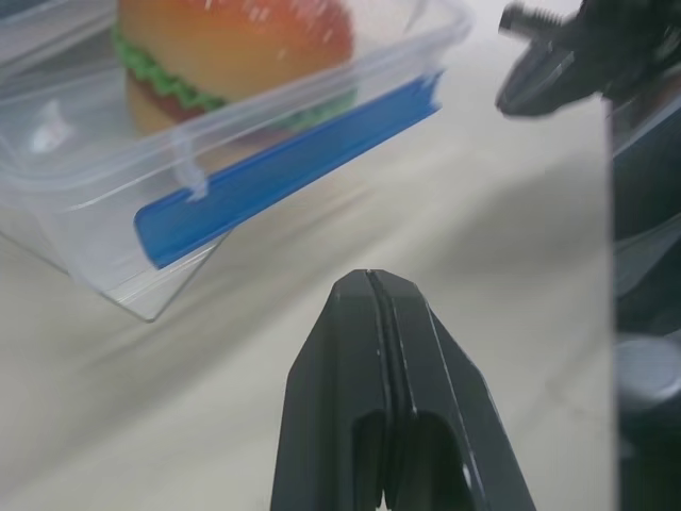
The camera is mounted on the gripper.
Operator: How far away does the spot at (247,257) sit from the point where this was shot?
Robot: roughly 0.201 m
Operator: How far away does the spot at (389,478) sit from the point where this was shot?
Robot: roughly 0.063 m
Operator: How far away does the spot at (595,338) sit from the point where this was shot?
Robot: roughly 0.217 m
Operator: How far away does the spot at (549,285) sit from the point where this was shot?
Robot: roughly 0.230 m
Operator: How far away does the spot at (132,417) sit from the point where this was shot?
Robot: roughly 0.155 m
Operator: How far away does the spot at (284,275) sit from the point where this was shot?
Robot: roughly 0.201 m
